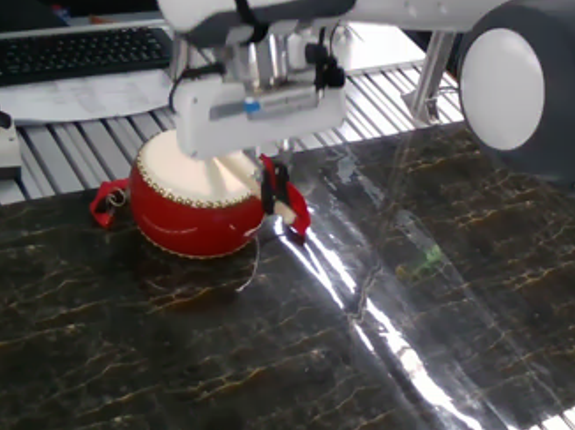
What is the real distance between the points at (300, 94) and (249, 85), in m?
0.060
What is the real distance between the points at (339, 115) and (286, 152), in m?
0.077
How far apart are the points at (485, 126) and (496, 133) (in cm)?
0.8
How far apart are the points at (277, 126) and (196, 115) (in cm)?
9.7
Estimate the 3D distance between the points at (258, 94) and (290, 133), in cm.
6.5
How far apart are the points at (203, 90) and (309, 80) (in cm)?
12.1
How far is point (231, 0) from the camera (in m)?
0.663
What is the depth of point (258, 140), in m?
0.900
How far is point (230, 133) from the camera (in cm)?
87.8
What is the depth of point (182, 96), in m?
0.848
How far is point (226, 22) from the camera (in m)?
0.683
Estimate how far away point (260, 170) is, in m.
0.924
